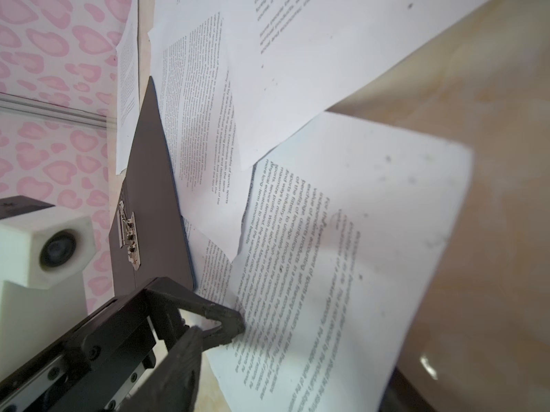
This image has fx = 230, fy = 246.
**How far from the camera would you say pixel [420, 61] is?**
About 3.3 inches.

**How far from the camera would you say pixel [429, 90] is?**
About 3.2 inches.

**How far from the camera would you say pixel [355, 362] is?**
About 3.3 inches.

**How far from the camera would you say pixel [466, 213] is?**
About 3.0 inches.

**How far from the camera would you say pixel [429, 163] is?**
About 3.2 inches.

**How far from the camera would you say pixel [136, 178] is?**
About 16.1 inches.

